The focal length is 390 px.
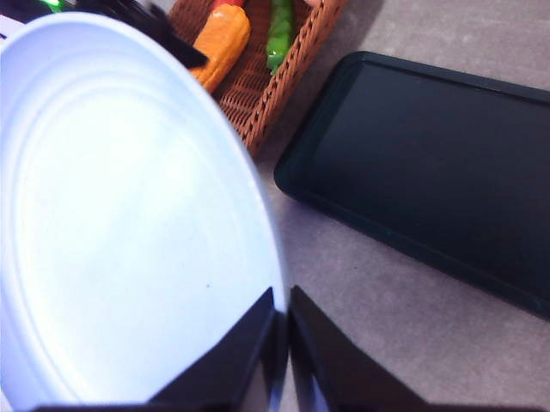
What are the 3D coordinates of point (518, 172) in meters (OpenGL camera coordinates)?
(0.180, 0.025, -0.296)

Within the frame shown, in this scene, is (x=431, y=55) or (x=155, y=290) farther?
(x=431, y=55)

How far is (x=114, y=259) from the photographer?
168 millimetres

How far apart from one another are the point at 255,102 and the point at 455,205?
0.756 feet

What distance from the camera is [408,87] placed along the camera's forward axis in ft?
1.18

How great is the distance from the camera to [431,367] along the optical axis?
27.3 centimetres

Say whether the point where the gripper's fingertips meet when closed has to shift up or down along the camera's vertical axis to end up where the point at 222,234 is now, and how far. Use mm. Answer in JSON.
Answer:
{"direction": "up", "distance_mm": 19}

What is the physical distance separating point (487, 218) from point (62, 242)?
0.28m

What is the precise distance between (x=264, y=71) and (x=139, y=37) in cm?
32.7

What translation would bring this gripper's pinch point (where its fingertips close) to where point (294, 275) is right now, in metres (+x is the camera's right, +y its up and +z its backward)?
(0.010, -0.032, -0.216)

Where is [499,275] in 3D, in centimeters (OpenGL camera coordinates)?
(15.4, -5.0, -27.5)

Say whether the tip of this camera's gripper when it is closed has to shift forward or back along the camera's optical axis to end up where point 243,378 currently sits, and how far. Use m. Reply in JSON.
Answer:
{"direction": "back", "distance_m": 0.051}

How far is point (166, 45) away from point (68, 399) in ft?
0.85

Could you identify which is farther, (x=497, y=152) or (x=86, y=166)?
(x=497, y=152)

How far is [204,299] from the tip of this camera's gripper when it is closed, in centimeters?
3.8

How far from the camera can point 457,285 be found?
286 mm

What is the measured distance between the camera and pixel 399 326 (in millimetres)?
291

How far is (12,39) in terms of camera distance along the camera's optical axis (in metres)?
0.15

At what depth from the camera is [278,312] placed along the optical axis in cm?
10.3

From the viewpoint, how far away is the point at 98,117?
0.16 m

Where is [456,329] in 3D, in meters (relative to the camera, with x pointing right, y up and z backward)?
(0.124, -0.088, -0.276)

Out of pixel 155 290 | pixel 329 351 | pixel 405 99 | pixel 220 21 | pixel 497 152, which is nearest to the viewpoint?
pixel 329 351

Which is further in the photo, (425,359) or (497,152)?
(497,152)

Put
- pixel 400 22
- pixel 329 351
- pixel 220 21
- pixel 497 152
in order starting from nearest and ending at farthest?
pixel 329 351 < pixel 497 152 < pixel 400 22 < pixel 220 21

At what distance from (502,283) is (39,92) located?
0.30 metres

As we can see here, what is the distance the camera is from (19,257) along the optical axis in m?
0.20

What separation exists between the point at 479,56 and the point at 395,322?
9.66 inches
